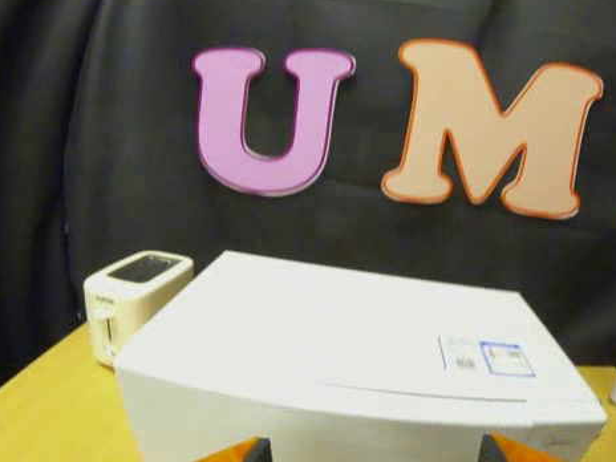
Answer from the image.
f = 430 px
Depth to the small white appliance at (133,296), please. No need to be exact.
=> I'd say 59 cm.
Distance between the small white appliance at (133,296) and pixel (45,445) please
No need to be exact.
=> Close to 28 cm.
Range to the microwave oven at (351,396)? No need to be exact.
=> The camera is 28 cm from the microwave oven at (351,396).
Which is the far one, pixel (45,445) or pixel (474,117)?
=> I'd go with pixel (474,117).
